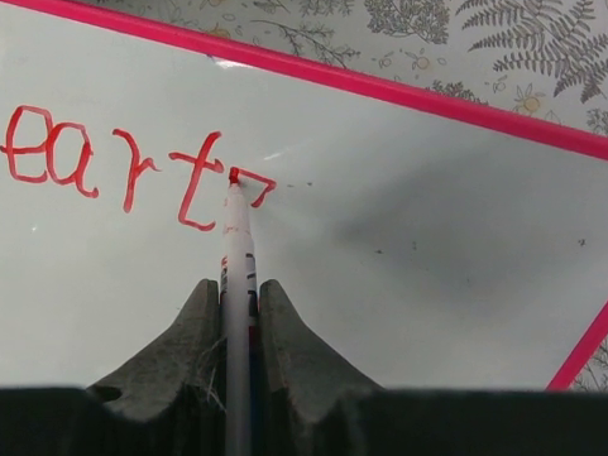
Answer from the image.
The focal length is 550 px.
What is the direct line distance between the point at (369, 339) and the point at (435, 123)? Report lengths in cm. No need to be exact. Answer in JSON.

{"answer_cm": 9}

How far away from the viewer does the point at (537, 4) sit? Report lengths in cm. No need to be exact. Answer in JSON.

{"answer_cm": 42}

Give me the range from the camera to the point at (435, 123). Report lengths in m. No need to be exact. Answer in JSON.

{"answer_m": 0.17}

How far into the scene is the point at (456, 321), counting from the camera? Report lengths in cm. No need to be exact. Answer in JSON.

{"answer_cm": 20}

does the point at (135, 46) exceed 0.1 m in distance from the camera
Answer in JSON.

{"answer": true}

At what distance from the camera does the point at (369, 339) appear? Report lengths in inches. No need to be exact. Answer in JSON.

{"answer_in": 8}

